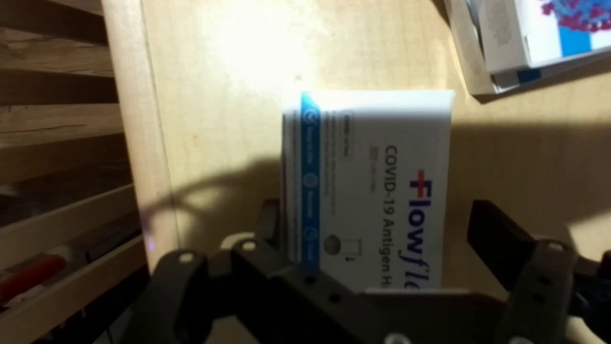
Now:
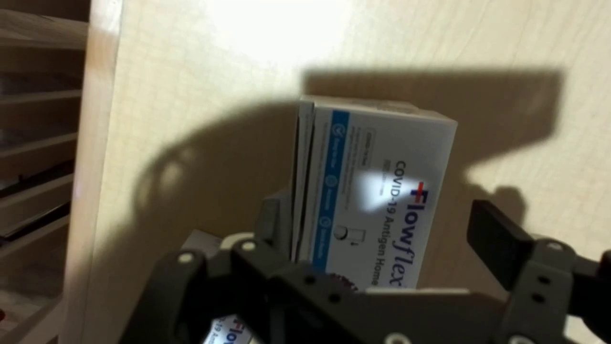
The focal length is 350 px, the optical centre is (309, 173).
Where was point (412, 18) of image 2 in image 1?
out of view
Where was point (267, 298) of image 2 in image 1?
on the gripper
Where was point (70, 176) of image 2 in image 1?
[129, 183]
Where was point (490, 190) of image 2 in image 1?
out of view
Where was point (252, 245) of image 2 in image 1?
on the gripper
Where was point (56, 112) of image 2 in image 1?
[89, 91]
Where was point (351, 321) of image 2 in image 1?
on the gripper
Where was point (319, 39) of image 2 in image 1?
out of view
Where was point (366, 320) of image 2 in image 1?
on the gripper
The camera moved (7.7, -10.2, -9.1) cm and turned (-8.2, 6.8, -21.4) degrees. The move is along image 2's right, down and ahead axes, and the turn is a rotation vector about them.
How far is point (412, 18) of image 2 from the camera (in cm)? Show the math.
In image 1: out of view, so can't triangulate
Depth ≈ 19.9 cm
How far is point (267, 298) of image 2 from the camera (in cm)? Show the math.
In image 1: it moves with the camera, so can't triangulate
Depth ≈ 9.8 cm
